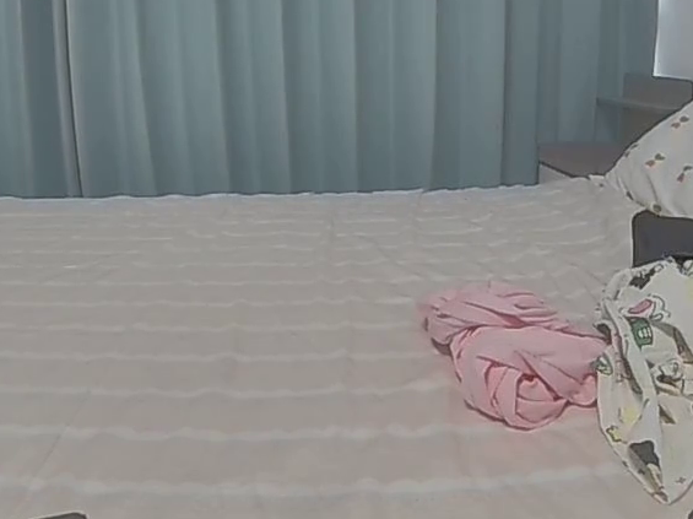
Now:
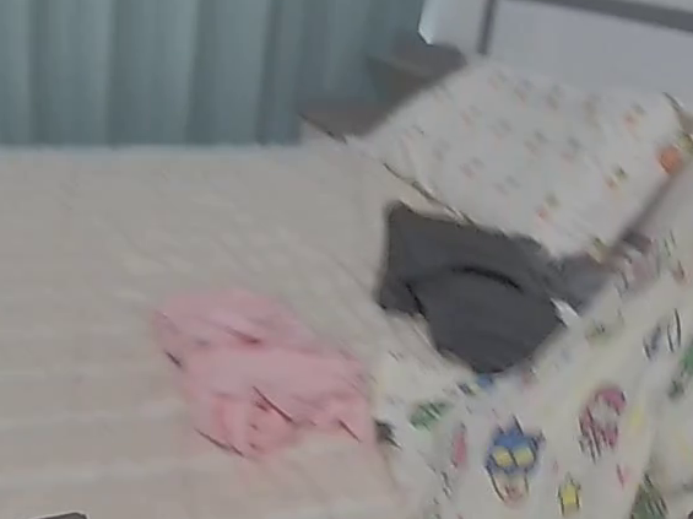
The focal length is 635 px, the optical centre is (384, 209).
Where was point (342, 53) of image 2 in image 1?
[577, 97]
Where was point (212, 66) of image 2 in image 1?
[454, 117]
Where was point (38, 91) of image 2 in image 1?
[296, 143]
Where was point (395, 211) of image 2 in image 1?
[643, 221]
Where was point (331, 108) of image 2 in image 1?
[571, 153]
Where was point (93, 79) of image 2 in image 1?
[345, 131]
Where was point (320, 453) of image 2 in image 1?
[583, 427]
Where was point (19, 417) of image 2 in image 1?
[297, 389]
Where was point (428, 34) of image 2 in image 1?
[660, 71]
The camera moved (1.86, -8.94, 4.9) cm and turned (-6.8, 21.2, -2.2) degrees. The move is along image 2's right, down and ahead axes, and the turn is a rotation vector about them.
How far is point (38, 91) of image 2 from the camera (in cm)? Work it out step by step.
Match in image 1: (296, 143)
Lens distortion: too large to triangulate
Depth ~ 140.6 cm
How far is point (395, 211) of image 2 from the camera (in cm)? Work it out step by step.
Match in image 1: (643, 221)
Lens distortion: too large to triangulate
Depth ~ 88.1 cm
